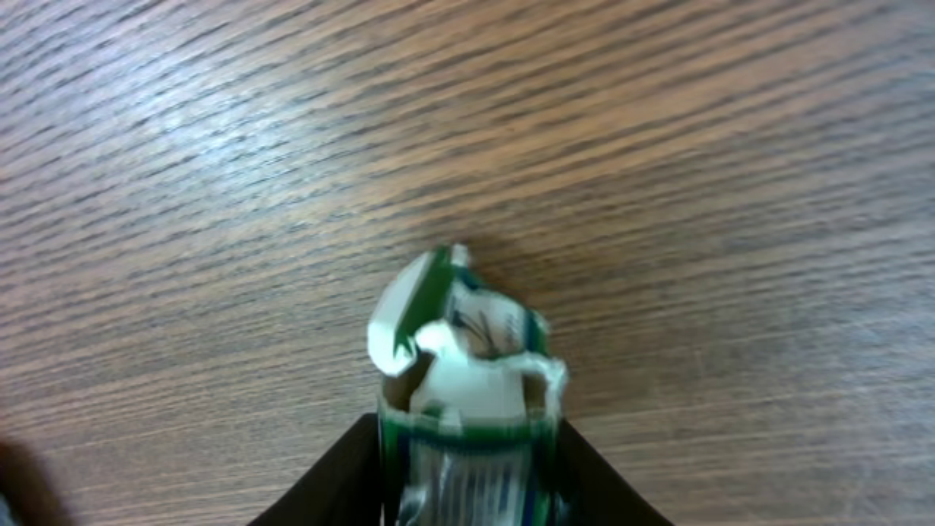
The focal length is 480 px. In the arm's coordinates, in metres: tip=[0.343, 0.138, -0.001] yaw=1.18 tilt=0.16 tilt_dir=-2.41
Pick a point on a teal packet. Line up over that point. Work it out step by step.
Teal packet: at (475, 379)
Spot straight below the gripper: (469, 402)
Gap right in the picture ≈ 0.004 m
Gap up in the picture ≈ 0.024 m
Picture right, in the arm's axes = (cos(yaw), sin(yaw)) = (cos(1.18), sin(1.18)) = (0.381, 0.925)
Picture up, in the arm's axes = (-sin(yaw), cos(yaw)) = (-0.925, 0.381)
Move = gap right · picture right + gap up · picture up = 0.004 · (0.381, 0.925) + 0.024 · (-0.925, 0.381) = (-0.021, 0.013) m
New position = tip + move = (0.343, 0.138) + (-0.021, 0.013) = (0.322, 0.151) m
Length of the move = √((-0.021)² + 0.013²) = 0.025 m
Lined up before the move (within 0.02 m)? 0.025 ≥ 0.02, so no
